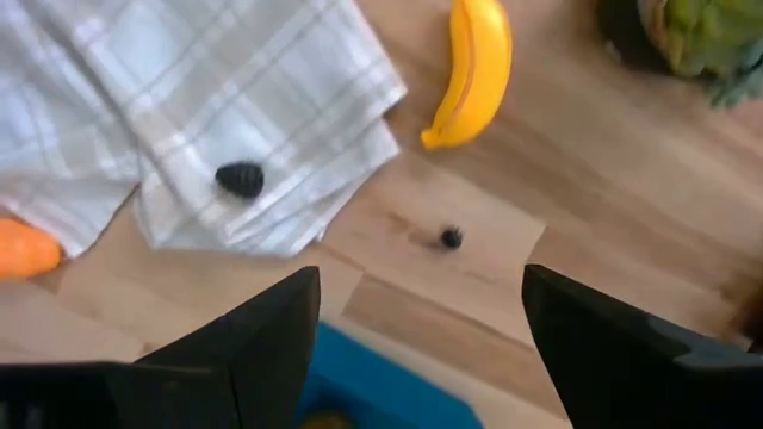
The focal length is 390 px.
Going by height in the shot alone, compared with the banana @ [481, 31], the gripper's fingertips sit lower.
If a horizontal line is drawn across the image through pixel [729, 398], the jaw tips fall above it.
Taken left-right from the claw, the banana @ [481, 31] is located 4 cm right.
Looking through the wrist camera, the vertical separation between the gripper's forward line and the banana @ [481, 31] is 8 cm up.
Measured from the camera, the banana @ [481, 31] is 22 cm away.
